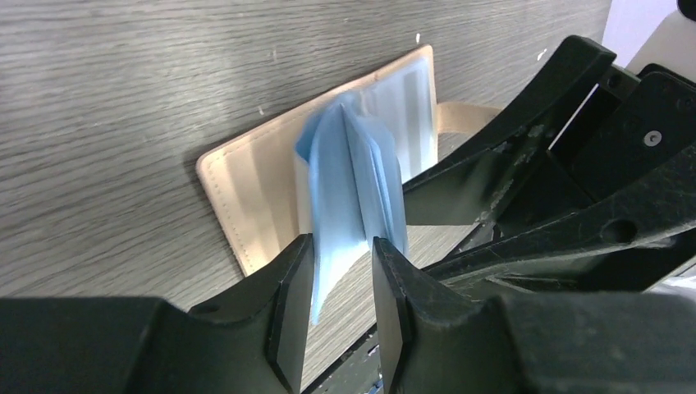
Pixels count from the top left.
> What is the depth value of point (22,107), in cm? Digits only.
9.2
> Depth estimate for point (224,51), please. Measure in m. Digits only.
0.127
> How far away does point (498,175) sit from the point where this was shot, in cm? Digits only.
17.3
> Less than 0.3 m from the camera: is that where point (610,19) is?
no
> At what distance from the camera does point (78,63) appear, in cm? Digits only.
9.8
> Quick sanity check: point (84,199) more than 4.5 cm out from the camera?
yes
